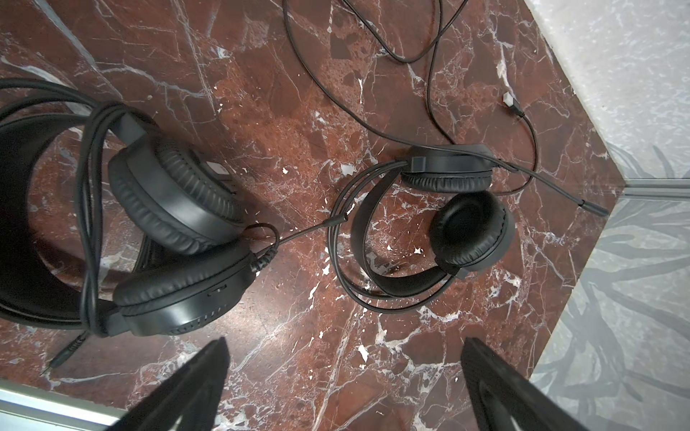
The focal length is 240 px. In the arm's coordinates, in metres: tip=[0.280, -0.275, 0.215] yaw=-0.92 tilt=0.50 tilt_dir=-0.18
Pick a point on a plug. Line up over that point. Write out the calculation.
Plug: at (509, 99)
Where the gripper would land: (275, 236)
Offset right in the picture: about 0.359 m
Offset up in the picture: about 0.178 m
Picture right, in the arm's axes = (cos(yaw), sin(yaw)) = (cos(-0.92), sin(-0.92)) = (0.606, -0.796)
Picture up, in the arm's axes = (-sin(yaw), cos(yaw)) = (0.796, 0.606)
Move = offset right * picture right + offset up * picture up = 0.359 * (0.606, -0.796) + 0.178 * (0.796, 0.606) = (0.359, -0.178) m
Goal = tip + move = (0.280, -0.275) + (0.359, -0.178) = (0.639, -0.453) m
Length of the move = sqrt(0.359^2 + (-0.178)^2) = 0.401 m
Lined up already (within 0.02 m)? 0.401 >= 0.02, so no
